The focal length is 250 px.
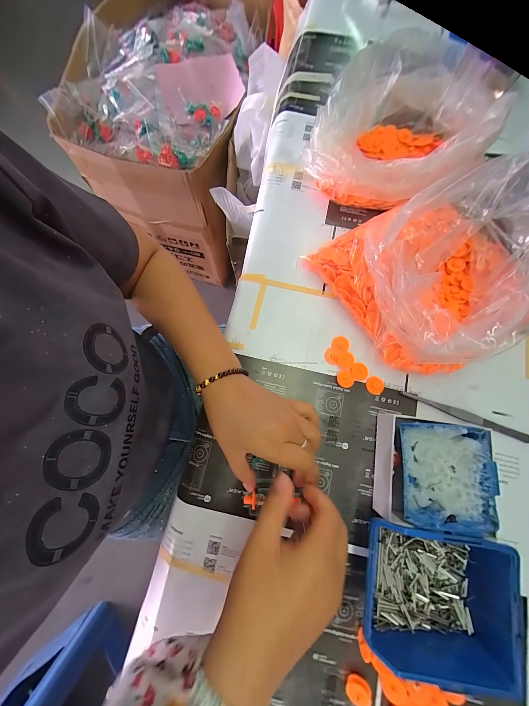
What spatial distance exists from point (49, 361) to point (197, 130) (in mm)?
785

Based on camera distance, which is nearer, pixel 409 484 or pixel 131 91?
pixel 409 484

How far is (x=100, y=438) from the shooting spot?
0.181m

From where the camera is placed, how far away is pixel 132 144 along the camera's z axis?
643 millimetres

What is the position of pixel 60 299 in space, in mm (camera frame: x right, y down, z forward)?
(-137, -36, 165)

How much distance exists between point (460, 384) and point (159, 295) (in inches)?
15.22

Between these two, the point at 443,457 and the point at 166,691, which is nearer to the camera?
the point at 166,691

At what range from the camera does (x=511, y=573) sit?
22.3cm

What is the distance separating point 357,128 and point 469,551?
54.2cm

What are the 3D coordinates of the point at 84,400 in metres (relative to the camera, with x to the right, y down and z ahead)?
(-0.127, 0.033, 0.173)

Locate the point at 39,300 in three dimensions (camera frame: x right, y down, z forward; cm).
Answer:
(-14.2, -3.3, 15.5)

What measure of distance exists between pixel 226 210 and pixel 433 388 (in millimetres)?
534

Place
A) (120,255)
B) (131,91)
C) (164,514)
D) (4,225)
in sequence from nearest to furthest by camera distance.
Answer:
1. (4,225)
2. (120,255)
3. (164,514)
4. (131,91)

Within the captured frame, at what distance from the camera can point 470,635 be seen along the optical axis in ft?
0.785

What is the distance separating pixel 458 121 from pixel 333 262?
0.754 feet

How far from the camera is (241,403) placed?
0.791 ft

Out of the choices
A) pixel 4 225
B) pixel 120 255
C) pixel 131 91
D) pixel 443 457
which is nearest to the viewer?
pixel 4 225

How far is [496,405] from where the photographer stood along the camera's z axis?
0.304m

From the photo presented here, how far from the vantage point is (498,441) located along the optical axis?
11.59 inches

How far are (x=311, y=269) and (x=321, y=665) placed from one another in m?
0.443

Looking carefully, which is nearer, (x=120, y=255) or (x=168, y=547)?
(x=120, y=255)

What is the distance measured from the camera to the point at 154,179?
2.020 feet

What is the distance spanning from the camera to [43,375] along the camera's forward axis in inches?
6.00
